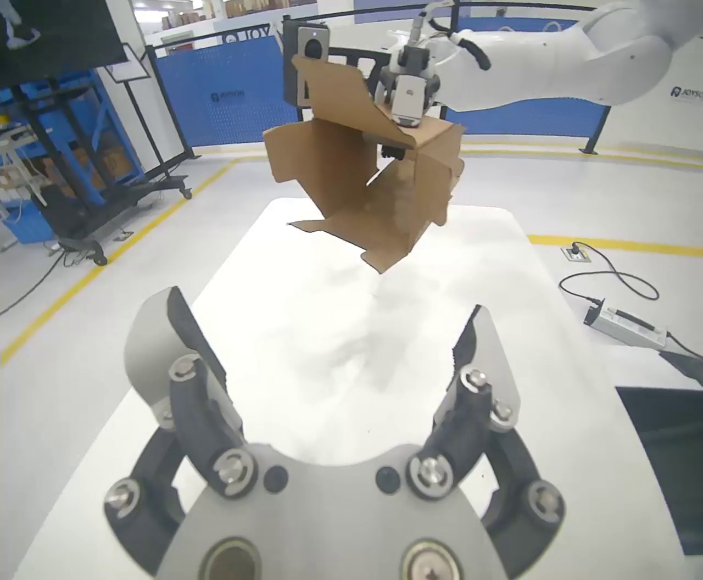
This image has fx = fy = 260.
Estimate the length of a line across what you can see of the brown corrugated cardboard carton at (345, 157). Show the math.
True size ≈ 12.2 cm
Opposite edges: (285, 125), (446, 212)
Apparent size = √((446 − 285)² + (212 − 125)²) = 183 px
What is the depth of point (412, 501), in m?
0.051
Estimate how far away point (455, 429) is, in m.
0.064
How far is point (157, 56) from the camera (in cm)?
259.1
